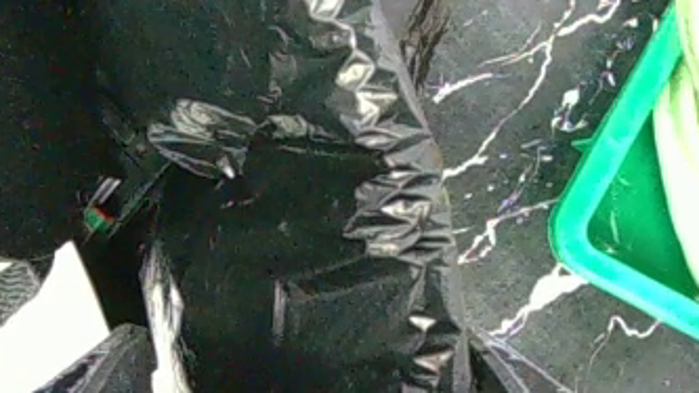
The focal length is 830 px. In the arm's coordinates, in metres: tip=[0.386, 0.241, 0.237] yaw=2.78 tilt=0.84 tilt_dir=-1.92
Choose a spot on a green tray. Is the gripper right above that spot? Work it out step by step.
Green tray: pixel (611, 232)
Where the gripper would land: (305, 349)
Error right in the image ≈ 0.131 m
Error up in the image ≈ 0.016 m
Image right, in the arm's axes = (cos(yaw), sin(yaw)) = (cos(2.78), sin(2.78)) = (-0.935, 0.354)
Image up, in the arm's axes = (-sin(yaw), cos(yaw)) = (-0.354, -0.935)
Move = error right × image right + error up × image up = 0.131 × (-0.935, 0.354) + 0.016 × (-0.354, -0.935) = (-0.128, 0.031) m
New position = tip + move = (0.386, 0.241) + (-0.128, 0.031) = (0.258, 0.272) m
Length of the move = √((-0.128)² + 0.031²) = 0.132 m
Lined up (within 0.02 m)? 0.132 ≥ 0.02, so no
